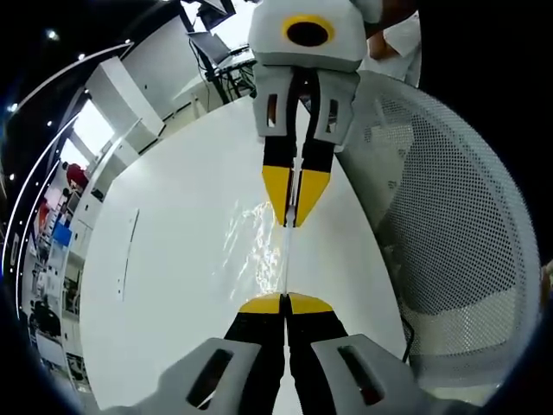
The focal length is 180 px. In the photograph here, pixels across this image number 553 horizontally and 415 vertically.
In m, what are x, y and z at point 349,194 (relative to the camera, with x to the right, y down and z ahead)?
(0.107, -0.021, 0.274)

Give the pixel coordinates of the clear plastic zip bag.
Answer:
(263, 246)

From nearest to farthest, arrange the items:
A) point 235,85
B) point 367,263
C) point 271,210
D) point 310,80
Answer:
point 310,80 < point 367,263 < point 271,210 < point 235,85

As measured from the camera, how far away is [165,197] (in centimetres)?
43.1

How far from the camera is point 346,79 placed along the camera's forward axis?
10.4 centimetres

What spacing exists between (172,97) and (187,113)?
0.928m

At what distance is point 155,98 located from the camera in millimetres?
3077

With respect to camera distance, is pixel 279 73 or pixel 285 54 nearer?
pixel 285 54

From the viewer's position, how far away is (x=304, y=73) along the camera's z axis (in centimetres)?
12.0

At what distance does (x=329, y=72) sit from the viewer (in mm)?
103

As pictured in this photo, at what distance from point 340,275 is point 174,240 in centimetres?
32.2

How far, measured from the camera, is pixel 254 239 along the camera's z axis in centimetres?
28.2

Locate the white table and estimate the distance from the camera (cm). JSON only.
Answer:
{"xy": [173, 259], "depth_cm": 30.9}

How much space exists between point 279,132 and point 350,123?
0.173 ft

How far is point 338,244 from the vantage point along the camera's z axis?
0.239 meters

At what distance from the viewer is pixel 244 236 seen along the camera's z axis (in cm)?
29.1

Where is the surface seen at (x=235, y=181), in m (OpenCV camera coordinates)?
(-0.094, -0.052, 0.368)

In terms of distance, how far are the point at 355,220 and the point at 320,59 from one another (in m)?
0.214

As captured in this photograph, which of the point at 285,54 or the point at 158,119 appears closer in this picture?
the point at 285,54
